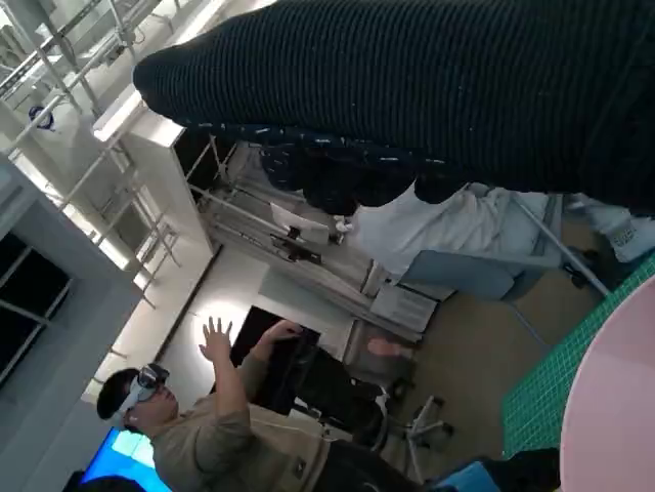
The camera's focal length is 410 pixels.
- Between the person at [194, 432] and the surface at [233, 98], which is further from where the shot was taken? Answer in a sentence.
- It's the person at [194, 432].
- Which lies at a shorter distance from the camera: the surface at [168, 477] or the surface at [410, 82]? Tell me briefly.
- The surface at [410, 82], it seems.
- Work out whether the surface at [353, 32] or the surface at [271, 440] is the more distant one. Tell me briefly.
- Farther: the surface at [271, 440]
